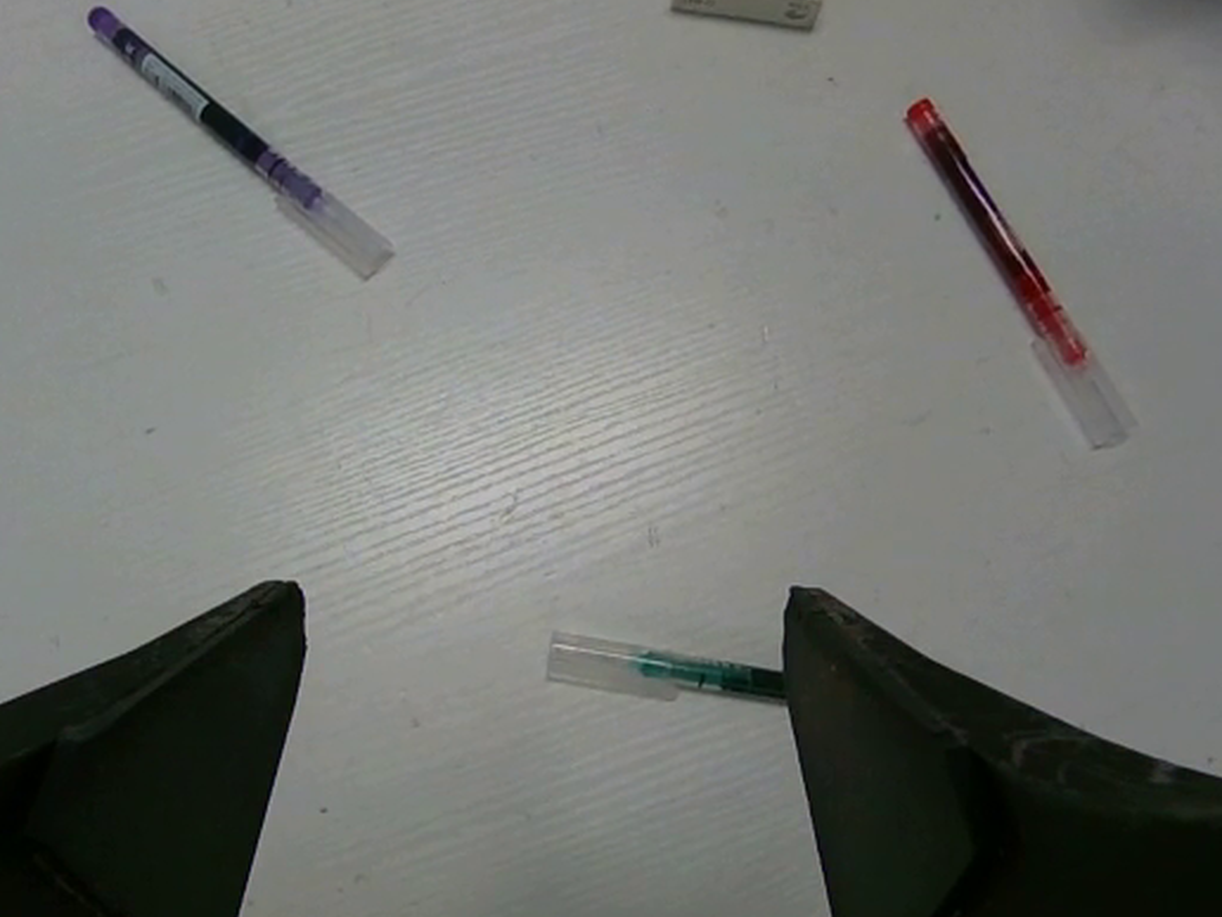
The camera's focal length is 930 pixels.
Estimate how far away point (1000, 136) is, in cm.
34.8
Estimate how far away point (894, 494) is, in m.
0.320
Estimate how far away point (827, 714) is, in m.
0.122
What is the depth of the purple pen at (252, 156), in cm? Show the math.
Physical size ≈ 14.3 cm
Endpoints: (88, 19), (382, 265)
Apparent size = √((382 - 88)² + (265 - 19)²) = 383 px
Distance from the camera = focal length × physical size / apparent size = 930 × 14.3 / 383 = 34.7 cm
